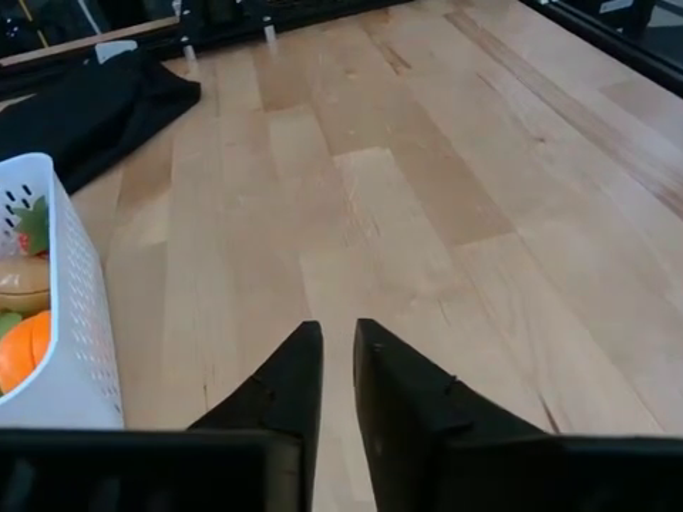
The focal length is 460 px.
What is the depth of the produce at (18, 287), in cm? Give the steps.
True size ≈ 3.6 cm
Endpoints: (18, 256), (18, 312)
Size in pixels = 312 - 256 = 56 px
Depth = focal length * true size / size in pixels = 460 * 3.6 / 56 = 29.6 cm
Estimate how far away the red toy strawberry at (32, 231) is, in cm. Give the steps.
True size ≈ 3.2 cm
Endpoints: (31, 208), (34, 255)
Size in pixels = sqrt((34 - 31)^2 + (255 - 208)^2) = 47 px
Depth = focal length * true size / size in pixels = 460 * 3.2 / 47 = 31.3 cm
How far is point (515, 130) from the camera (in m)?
0.374
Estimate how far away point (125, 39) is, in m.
0.644
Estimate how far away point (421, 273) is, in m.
0.287
